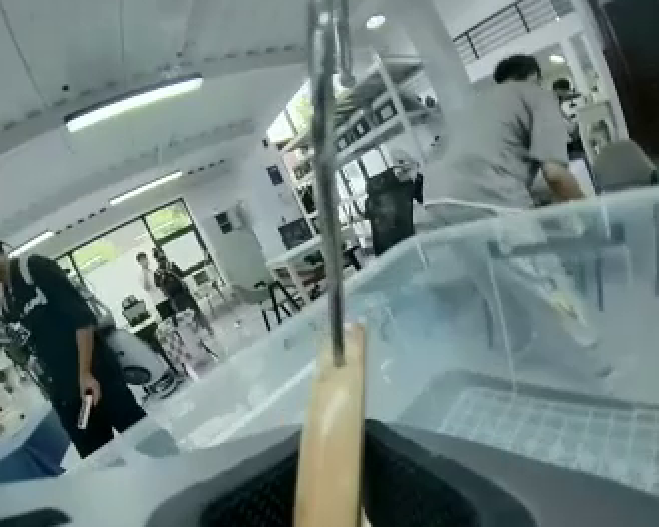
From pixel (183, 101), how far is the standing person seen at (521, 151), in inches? 139.6in
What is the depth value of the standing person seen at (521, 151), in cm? 90.1cm
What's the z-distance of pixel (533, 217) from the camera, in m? 0.316m
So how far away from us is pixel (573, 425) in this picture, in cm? 30.9cm
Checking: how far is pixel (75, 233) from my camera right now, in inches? 188.7in
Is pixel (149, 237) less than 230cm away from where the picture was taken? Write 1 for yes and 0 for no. 0
